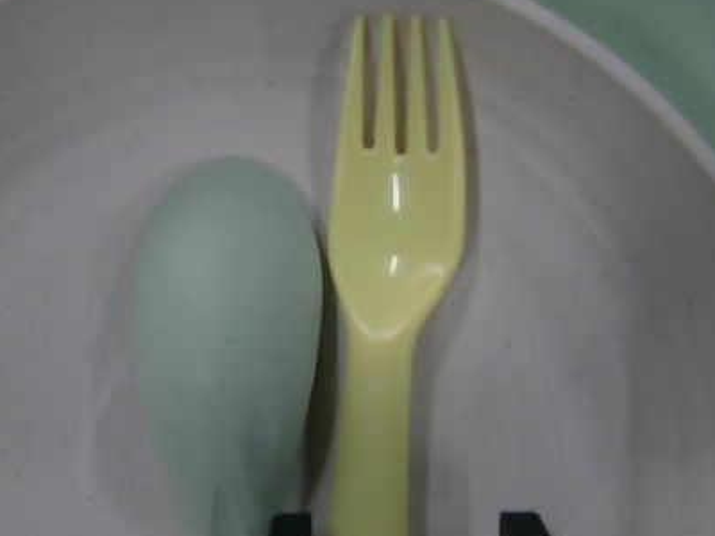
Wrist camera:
| depth to point x=549, y=435 (cm) | 16 |
| the spoon at x=231, y=301 distance from lens (cm) | 15 |
| estimated depth of the fork at x=394, y=245 (cm) | 15 |
| depth of the plate at x=624, y=368 (cm) | 16 |
| point x=553, y=302 distance from viewpoint (cm) | 16 |
